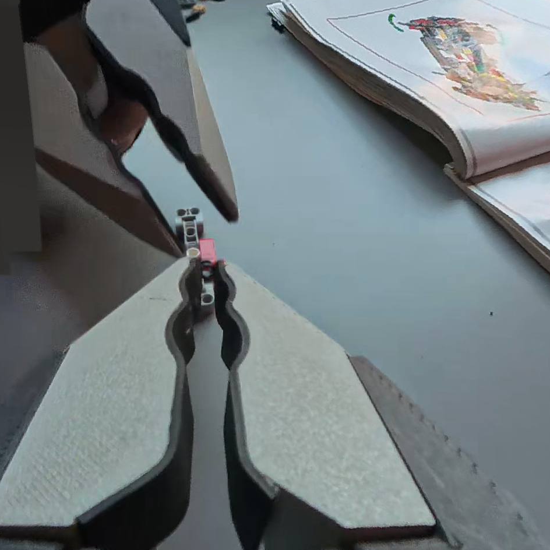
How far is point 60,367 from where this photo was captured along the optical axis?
8.6cm

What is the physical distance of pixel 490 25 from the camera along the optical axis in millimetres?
416

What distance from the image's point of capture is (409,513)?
0.067 metres

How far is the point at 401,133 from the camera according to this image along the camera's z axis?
13.46 inches

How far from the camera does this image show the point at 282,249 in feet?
0.884

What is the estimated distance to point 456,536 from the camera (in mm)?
65

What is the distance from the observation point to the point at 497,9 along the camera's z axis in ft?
1.435

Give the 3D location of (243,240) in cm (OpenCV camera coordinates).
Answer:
(-2.1, -1.7, 27.3)

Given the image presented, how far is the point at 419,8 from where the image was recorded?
445 mm

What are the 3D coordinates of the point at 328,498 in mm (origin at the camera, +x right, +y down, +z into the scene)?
(7, 33, 67)

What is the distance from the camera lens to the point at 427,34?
410 millimetres
